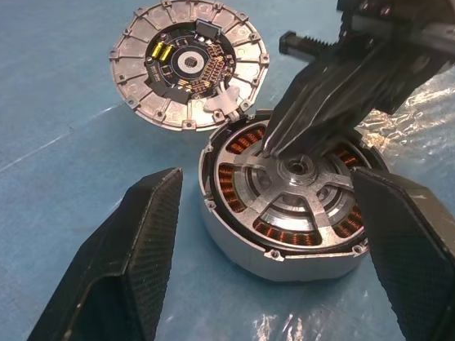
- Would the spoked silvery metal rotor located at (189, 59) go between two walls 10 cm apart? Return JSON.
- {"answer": true}
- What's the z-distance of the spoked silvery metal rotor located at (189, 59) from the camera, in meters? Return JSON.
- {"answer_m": 0.187}
